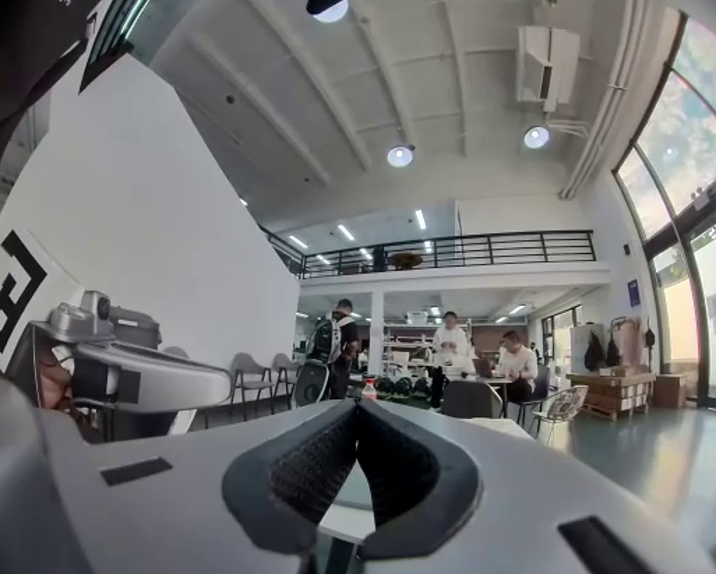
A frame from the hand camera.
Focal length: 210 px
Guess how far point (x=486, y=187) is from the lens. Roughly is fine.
452 cm or so.

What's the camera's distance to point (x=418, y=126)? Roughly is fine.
Looks like 411 cm.

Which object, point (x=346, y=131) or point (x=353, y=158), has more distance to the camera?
Point (x=353, y=158).

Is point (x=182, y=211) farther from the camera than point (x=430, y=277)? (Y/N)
N

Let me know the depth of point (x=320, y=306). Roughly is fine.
612 cm, roughly.

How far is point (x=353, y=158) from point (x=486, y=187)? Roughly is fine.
They're about 344 cm apart.

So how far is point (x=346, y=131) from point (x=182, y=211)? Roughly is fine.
Straight line: 412 cm.

